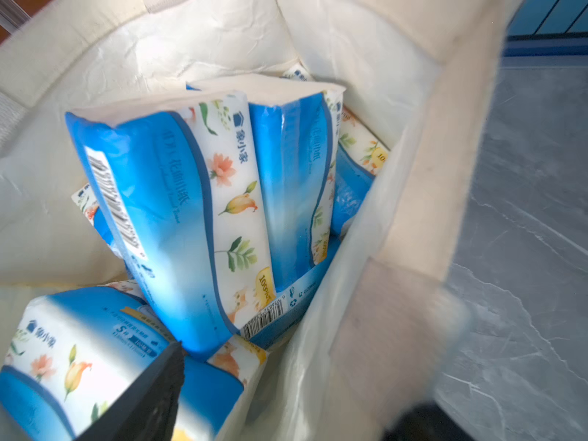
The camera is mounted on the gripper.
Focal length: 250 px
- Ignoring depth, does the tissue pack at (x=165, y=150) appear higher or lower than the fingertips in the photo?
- The tissue pack at (x=165, y=150) is higher in the photo.
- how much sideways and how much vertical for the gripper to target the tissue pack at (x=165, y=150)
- Approximately 1.8 inches left and 2.6 inches up.
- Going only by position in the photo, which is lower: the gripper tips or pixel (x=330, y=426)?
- Pixel (x=330, y=426) is lower in the photo.
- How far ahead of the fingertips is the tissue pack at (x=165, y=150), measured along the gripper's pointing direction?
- Looks like 1.5 inches.
